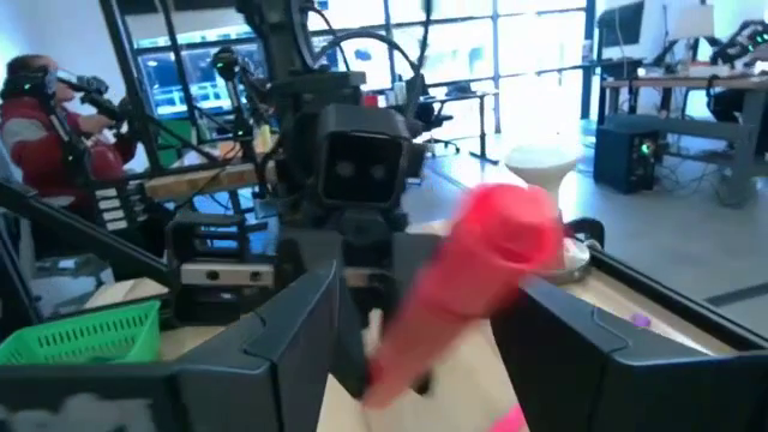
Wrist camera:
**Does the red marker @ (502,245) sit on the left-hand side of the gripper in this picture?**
no

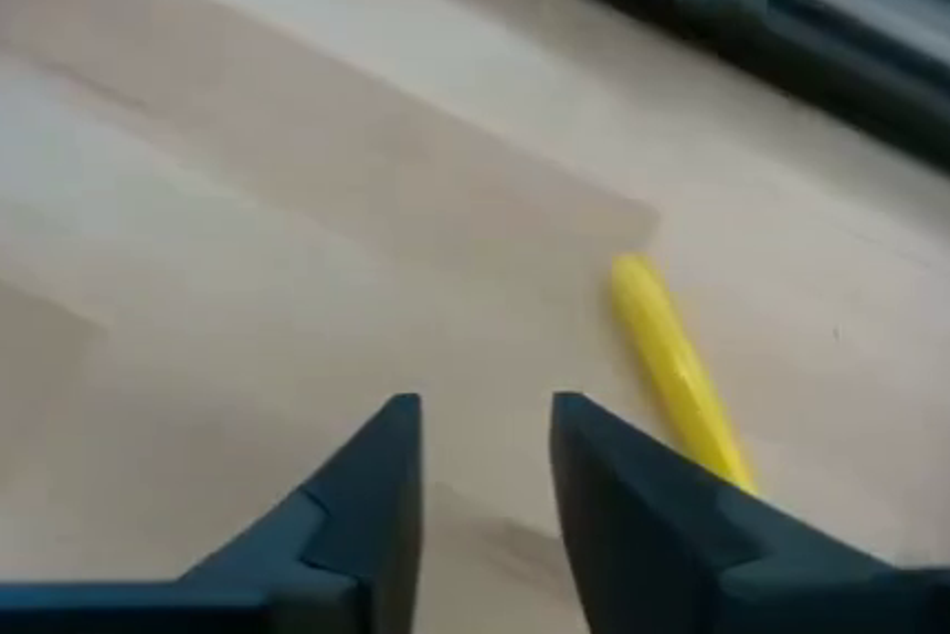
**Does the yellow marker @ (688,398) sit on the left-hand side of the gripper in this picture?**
no

